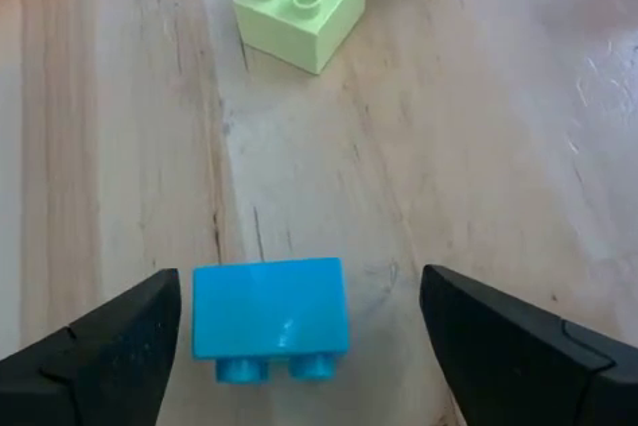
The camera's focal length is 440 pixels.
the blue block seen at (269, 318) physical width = 0.8 in
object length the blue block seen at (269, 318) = 1.2 in
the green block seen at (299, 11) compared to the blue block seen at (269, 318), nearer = the blue block
